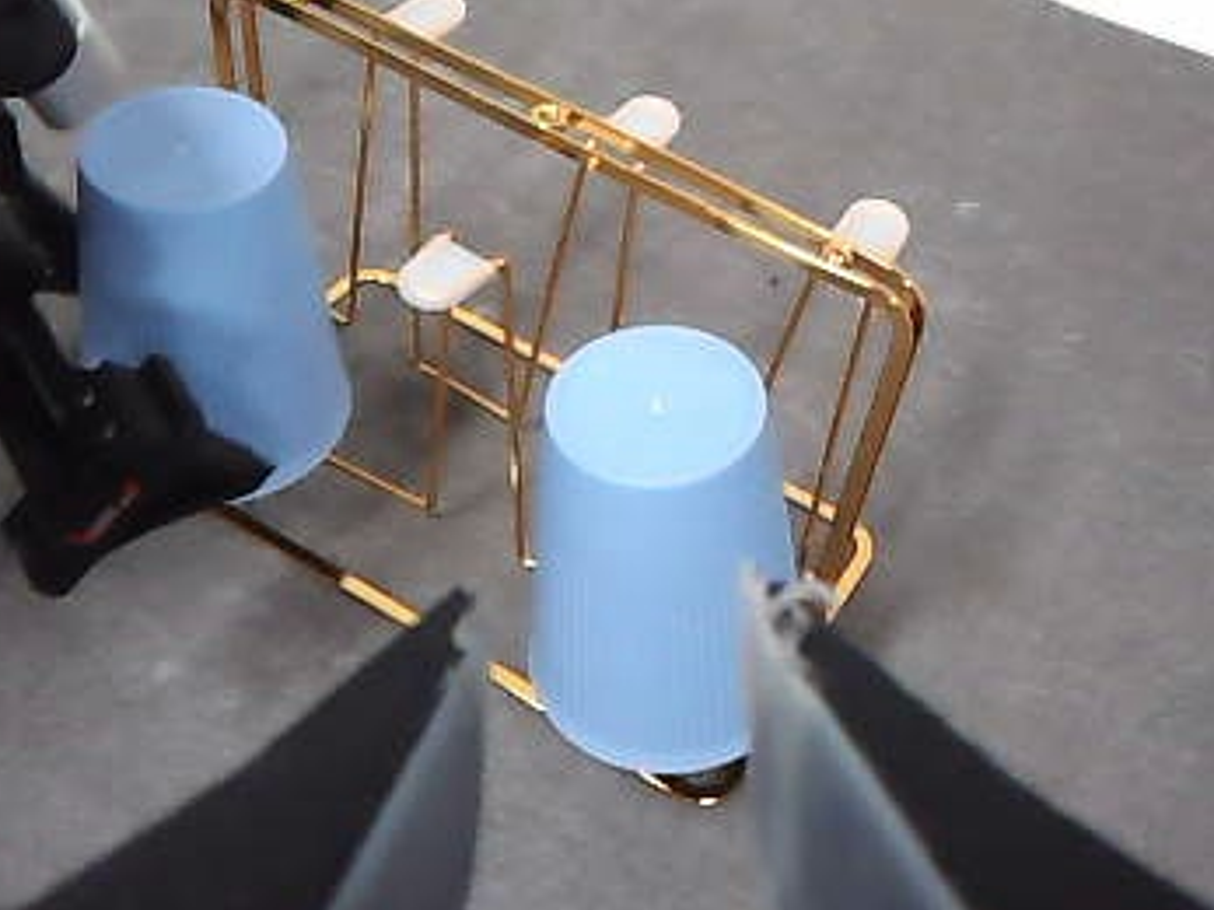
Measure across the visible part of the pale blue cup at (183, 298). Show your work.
True size ≈ 6.3 cm
Endpoints: (84, 323), (315, 267)
Size in pixels = √((315 - 84)² + (323 - 267)²) = 238 px
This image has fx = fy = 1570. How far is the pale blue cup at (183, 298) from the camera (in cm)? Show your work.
Depth = focal length × true size / size in pixels = 1570 × 6.3 / 238 = 41.6 cm
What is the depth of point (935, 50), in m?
0.773
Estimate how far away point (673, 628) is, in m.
0.401
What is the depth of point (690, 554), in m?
0.386
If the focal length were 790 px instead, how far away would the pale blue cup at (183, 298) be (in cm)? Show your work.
Depth = focal length × true size / size in pixels = 790 × 6.3 / 238 = 20.9 cm
